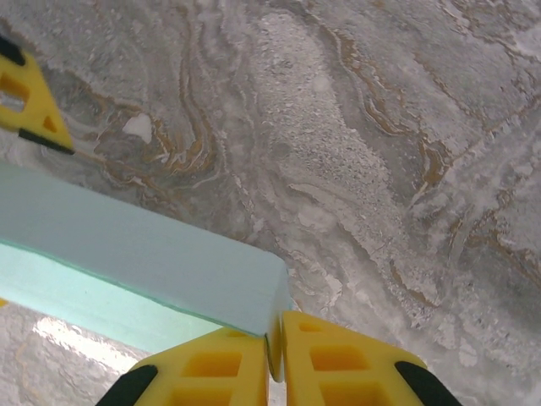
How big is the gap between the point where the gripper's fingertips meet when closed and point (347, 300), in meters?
0.126

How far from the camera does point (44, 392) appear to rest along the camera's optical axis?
0.201 m

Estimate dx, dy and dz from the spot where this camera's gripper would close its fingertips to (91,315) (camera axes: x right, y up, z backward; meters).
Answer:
(-0.061, -0.002, -0.016)

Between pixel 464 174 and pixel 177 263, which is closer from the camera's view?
pixel 177 263

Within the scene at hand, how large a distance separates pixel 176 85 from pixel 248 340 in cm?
20.0

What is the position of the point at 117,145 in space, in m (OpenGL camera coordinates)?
(-0.105, 0.039, -0.222)

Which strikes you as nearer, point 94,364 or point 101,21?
point 94,364

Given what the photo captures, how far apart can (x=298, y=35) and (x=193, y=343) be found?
0.222 metres

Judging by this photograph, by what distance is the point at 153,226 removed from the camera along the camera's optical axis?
0.112 meters

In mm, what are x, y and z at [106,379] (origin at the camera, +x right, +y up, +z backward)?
(-102, -109, -202)

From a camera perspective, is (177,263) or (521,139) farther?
(521,139)

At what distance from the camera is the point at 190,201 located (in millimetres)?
217

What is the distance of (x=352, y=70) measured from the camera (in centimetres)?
22.8

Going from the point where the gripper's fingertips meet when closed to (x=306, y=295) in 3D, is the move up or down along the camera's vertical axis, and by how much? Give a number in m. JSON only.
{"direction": "down", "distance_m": 0.023}

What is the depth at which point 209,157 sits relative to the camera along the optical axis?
0.724ft

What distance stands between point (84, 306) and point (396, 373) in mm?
98

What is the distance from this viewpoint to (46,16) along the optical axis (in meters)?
0.236

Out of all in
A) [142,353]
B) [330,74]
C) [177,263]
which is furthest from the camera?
[330,74]

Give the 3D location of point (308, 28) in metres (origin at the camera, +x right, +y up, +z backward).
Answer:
(0.026, 0.124, -0.233)

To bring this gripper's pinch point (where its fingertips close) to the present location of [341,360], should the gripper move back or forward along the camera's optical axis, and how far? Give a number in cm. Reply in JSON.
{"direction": "back", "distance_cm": 2.1}

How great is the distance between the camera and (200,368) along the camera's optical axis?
0.072m

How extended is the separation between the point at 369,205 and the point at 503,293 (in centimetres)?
10.0

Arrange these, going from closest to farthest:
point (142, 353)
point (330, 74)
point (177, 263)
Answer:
point (177, 263) < point (142, 353) < point (330, 74)

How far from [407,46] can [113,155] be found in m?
0.216

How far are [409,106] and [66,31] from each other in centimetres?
24.8

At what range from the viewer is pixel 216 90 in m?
0.227

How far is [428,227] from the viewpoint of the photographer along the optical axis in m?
0.213
